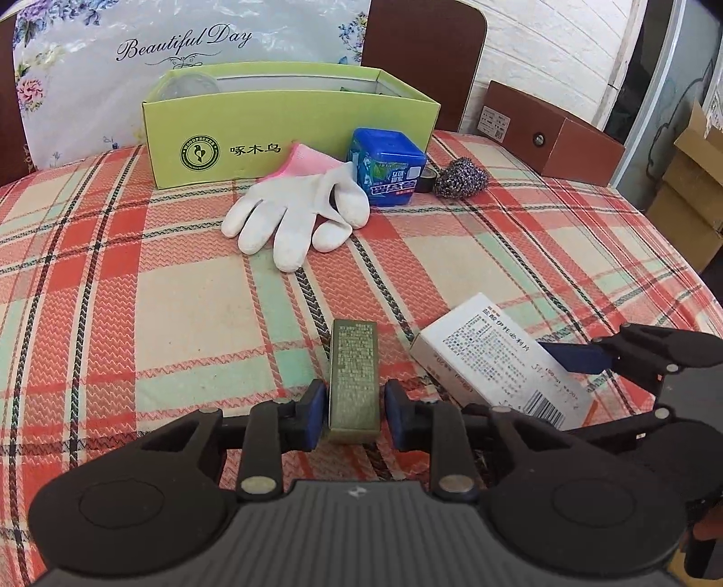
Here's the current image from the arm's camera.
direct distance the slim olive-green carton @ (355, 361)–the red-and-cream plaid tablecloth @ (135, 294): 15.2 centimetres
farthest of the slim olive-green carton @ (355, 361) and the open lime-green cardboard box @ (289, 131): the open lime-green cardboard box
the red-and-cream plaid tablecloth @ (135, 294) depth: 18.6 centimetres
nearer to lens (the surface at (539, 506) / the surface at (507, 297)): the surface at (539, 506)
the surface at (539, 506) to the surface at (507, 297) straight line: 22.0 centimetres
